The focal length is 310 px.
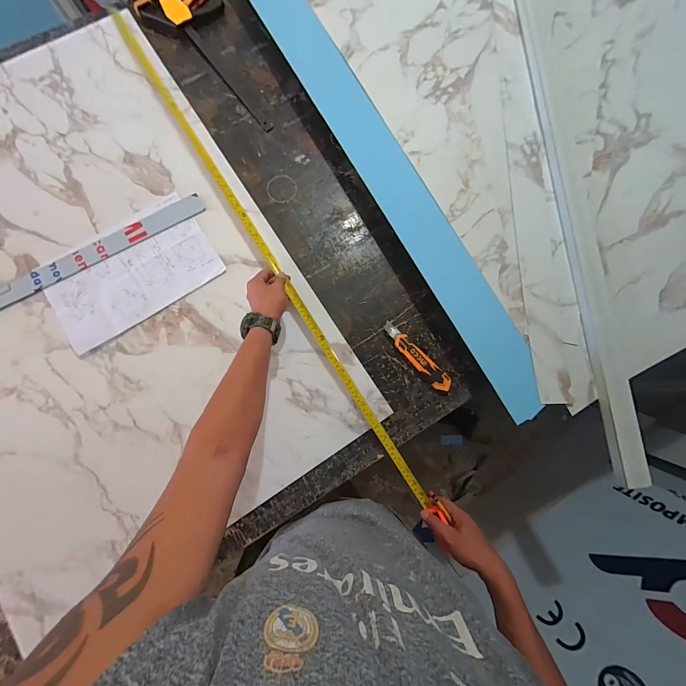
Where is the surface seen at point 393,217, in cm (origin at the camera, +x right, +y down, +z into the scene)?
(11.3, -28.1, 70.1)

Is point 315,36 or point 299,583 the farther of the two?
point 315,36

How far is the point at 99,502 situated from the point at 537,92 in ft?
4.312

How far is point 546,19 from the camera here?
80.5cm

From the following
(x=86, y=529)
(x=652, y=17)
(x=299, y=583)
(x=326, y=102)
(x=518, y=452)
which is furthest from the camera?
(x=518, y=452)

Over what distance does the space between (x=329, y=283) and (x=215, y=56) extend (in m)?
0.619

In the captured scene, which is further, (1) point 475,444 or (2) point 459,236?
(1) point 475,444

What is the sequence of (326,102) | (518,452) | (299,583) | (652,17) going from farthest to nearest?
(518,452) → (652,17) → (326,102) → (299,583)

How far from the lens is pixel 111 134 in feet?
2.284

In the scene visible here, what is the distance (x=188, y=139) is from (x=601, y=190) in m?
0.946

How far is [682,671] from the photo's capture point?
742mm

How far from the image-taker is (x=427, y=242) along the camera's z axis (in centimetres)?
68.9

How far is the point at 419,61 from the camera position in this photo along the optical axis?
30.33 inches

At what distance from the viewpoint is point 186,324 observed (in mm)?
641

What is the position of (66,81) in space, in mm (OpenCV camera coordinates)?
(-617, -584, 700)

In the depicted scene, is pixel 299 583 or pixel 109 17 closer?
pixel 299 583

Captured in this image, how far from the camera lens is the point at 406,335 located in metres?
0.640

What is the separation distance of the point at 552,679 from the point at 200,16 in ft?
4.538

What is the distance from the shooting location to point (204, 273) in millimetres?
658

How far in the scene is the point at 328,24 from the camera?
0.767 meters

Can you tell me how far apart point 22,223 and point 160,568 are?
2.568 feet

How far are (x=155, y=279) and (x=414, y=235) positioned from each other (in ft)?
1.844

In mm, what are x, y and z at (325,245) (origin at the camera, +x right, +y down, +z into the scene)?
(-38, -211, 683)
